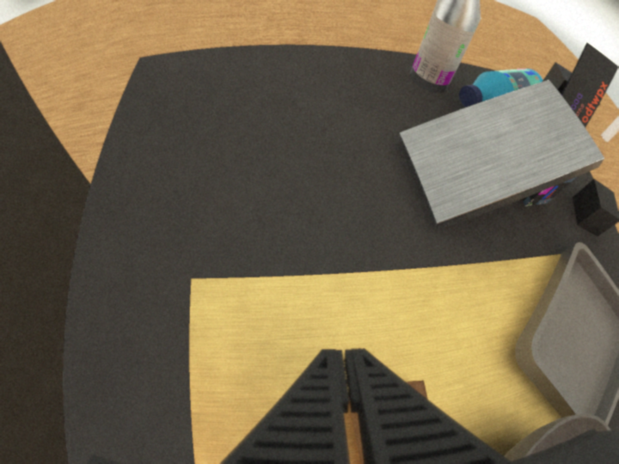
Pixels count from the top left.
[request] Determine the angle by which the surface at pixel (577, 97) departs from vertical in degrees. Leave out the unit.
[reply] 16
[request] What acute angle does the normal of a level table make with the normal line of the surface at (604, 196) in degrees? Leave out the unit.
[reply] 0
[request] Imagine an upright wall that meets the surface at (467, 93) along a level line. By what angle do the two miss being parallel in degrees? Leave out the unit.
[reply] 0
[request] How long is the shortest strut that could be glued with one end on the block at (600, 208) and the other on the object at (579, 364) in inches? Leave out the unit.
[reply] 2.1
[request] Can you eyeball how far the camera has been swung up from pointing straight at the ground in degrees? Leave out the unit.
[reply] 27
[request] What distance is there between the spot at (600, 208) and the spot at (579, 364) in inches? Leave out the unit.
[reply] 7.5
